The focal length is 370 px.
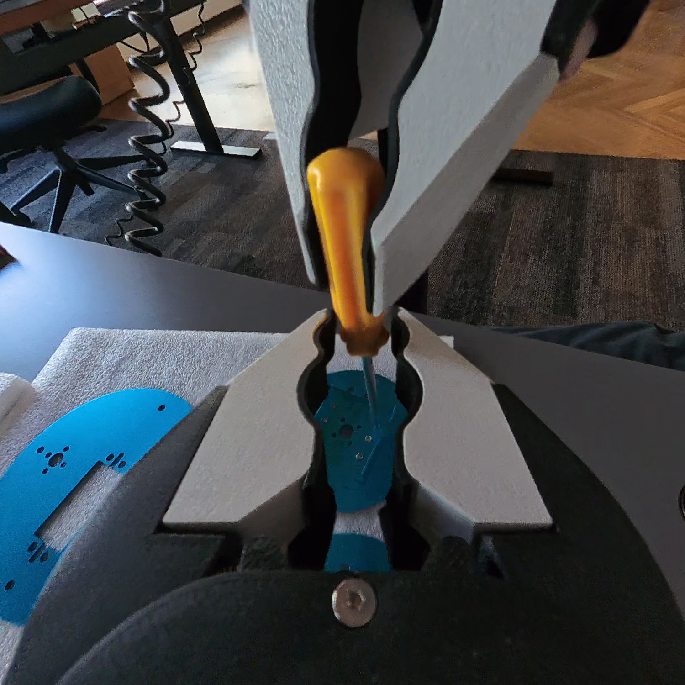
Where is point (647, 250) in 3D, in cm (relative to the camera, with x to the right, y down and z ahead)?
(103.2, -31.0, 117.6)

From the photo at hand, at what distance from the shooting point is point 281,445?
0.079 m

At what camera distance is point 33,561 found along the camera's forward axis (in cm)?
18.8

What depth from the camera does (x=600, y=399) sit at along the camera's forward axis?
0.625 feet

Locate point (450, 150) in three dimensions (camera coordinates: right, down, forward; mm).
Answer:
(21, -36, 69)

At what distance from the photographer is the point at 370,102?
10.5 centimetres

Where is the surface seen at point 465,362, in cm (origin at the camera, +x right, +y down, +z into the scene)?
(3.5, 0.6, 10.1)

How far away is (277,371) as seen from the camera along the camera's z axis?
0.101 metres

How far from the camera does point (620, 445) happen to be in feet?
0.574

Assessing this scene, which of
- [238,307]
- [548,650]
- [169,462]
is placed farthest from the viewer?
[238,307]

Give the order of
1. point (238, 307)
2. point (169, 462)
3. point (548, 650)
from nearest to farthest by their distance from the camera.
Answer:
point (548, 650), point (169, 462), point (238, 307)

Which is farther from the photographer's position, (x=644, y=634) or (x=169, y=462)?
(x=169, y=462)

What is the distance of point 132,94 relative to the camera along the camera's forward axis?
286.9 centimetres

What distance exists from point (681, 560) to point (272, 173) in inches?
78.88

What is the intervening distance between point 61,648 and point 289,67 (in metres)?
0.110

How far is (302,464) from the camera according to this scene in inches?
2.94

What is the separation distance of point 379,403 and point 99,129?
6.619ft

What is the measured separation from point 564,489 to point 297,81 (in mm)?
102

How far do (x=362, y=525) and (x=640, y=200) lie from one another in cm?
173.1

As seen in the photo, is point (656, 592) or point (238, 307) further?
point (238, 307)

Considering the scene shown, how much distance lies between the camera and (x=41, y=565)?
0.186 metres

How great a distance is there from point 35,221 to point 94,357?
7.082ft
